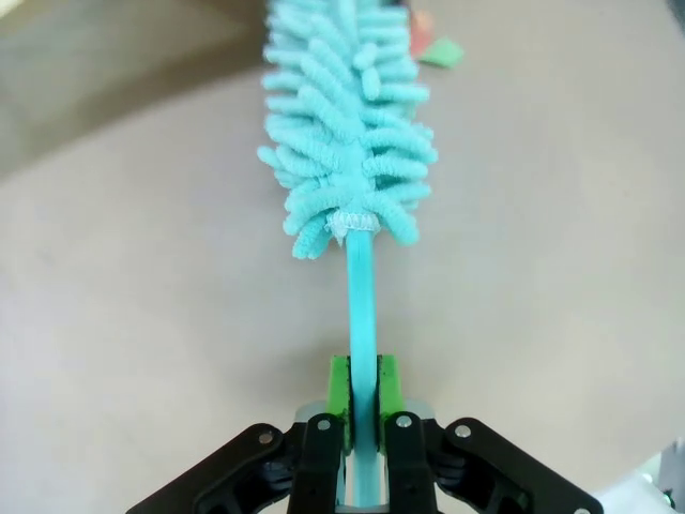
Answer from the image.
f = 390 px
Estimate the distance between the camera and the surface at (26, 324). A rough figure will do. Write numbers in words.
Twenty-five centimetres

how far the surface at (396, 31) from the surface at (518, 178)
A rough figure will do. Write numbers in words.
Fifteen centimetres

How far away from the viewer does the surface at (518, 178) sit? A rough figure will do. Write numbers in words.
Twenty-six centimetres

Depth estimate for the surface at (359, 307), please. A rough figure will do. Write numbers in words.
Thirteen centimetres

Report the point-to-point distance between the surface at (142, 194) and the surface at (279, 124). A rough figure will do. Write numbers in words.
Sixteen centimetres

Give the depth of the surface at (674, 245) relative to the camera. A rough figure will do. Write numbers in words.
Twenty-six centimetres

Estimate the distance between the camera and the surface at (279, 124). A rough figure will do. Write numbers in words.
Fourteen centimetres

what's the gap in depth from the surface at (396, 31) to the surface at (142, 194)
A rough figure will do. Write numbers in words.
Ten centimetres

